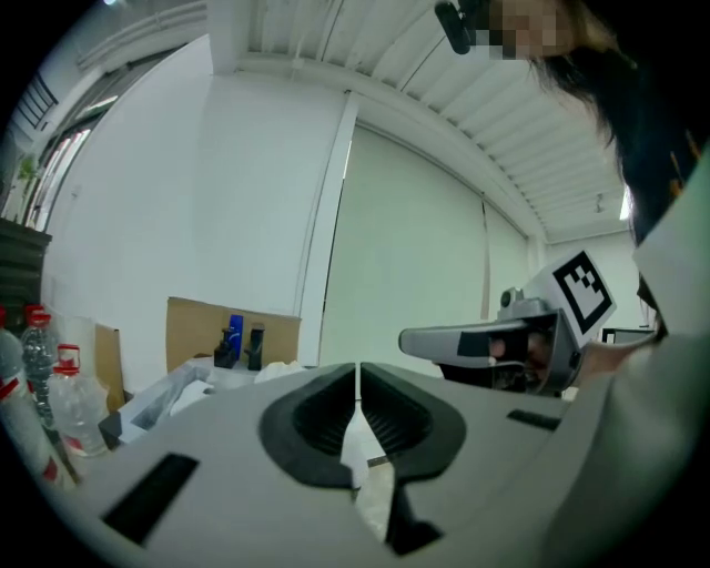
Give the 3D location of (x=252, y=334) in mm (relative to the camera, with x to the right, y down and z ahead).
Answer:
(-357, 179, 511)

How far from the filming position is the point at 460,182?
154.4 cm

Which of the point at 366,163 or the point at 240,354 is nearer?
the point at 240,354

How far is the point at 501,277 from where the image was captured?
1713 millimetres

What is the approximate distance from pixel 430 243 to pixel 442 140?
1078 millimetres

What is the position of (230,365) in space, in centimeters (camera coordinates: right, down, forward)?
(-44.0, 29.1, 47.0)

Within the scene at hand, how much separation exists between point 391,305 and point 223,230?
3.278ft

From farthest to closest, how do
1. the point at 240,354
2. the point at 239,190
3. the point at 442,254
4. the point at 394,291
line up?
the point at 442,254 > the point at 394,291 > the point at 239,190 > the point at 240,354

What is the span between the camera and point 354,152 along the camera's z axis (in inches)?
41.56

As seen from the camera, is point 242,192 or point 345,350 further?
point 345,350

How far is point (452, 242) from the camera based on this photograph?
4.417 feet

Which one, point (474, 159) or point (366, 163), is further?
point (474, 159)

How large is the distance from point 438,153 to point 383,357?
1.93 metres

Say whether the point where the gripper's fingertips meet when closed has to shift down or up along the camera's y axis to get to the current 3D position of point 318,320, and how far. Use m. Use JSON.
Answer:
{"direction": "down", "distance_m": 0.111}

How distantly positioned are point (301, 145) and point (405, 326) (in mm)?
1286

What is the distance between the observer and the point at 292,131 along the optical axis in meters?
0.74

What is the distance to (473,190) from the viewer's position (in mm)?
1622

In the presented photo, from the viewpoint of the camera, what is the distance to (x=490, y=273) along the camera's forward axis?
1593 mm

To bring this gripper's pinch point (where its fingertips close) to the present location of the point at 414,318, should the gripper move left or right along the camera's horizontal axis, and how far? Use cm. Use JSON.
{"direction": "right", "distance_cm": 39.9}

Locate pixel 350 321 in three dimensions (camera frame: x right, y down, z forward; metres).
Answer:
(-0.034, 0.222, 0.945)

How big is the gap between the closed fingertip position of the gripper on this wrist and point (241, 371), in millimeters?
609

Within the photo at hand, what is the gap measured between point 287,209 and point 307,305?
46.1 cm

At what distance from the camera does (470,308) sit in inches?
54.68

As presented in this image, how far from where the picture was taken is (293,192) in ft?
2.41

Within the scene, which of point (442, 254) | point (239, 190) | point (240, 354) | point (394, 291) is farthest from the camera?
point (442, 254)

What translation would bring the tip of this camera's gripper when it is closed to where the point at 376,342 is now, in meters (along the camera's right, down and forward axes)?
(0.120, 0.317, 0.889)

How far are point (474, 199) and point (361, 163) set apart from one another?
1.47 meters
